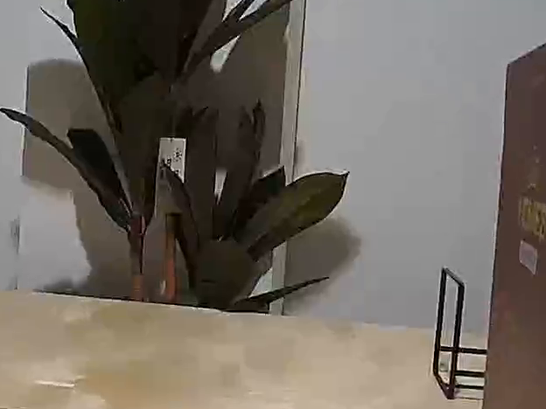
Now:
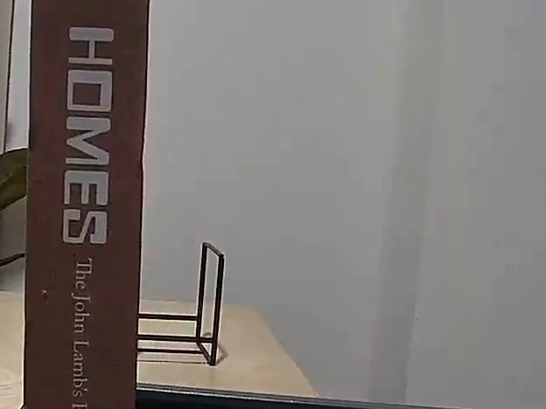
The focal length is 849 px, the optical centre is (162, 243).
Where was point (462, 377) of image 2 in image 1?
out of view
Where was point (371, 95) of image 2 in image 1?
out of view
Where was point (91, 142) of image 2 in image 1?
out of view
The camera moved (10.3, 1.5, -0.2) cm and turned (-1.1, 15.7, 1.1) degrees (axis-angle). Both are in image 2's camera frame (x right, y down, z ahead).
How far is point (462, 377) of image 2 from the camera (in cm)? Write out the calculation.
In image 1: out of view, so can't triangulate
Estimated depth ≈ 157.0 cm
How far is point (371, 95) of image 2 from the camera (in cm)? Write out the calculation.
In image 1: out of view, so can't triangulate
Estimated depth ≈ 168.7 cm
